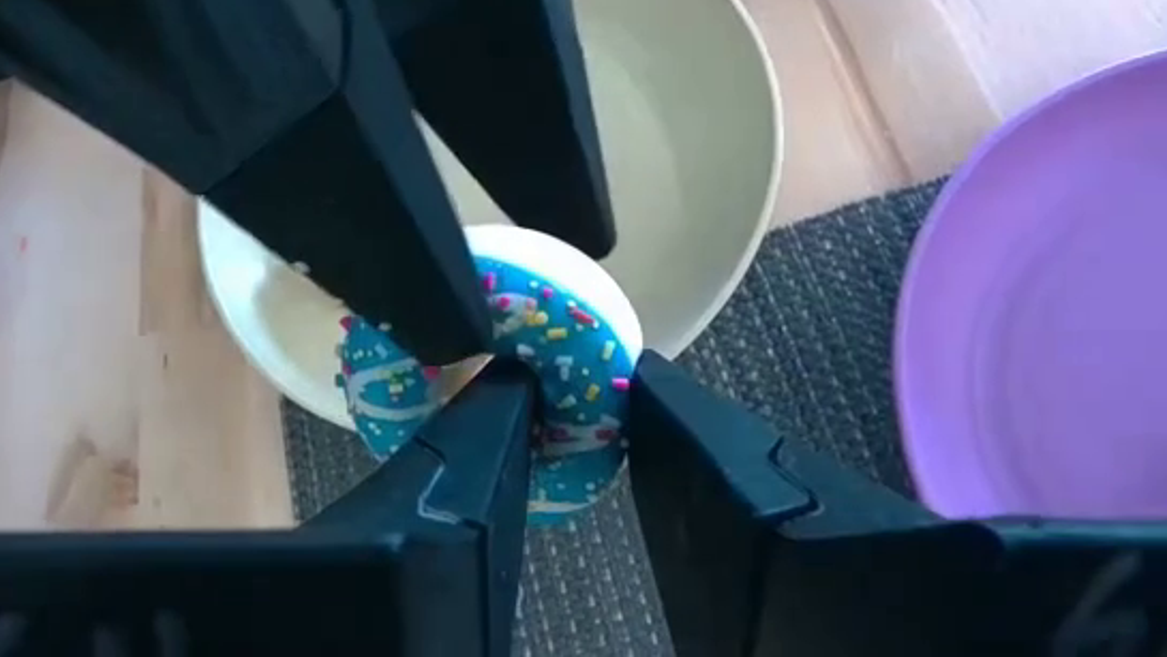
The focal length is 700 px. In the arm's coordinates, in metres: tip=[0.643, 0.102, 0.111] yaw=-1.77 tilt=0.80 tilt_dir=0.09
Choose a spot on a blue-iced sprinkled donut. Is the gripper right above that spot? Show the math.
Blue-iced sprinkled donut: pixel (566, 326)
Spot straight below the gripper: (591, 390)
Offset right in the image ~ 0.001 m
Offset up in the image ~ 0.005 m
Image right, in the arm's axes = (cos(yaw), sin(yaw)) = (cos(-1.77), sin(-1.77)) = (-0.198, -0.980)
Image up, in the arm's axes = (-sin(yaw), cos(yaw)) = (0.980, -0.198)
Move = offset right * image right + offset up * image up = 0.001 * (-0.198, -0.980) + 0.005 * (0.980, -0.198) = (0.005, -0.002) m
Target = tip + move = (0.643, 0.102) + (0.005, -0.002) = (0.648, 0.100) m
Distance to move = sqrt(0.005**2 + (-0.002)**2) = 0.005 m
Lined up (within 0.02 m)? 0.005 < 0.02, so yes
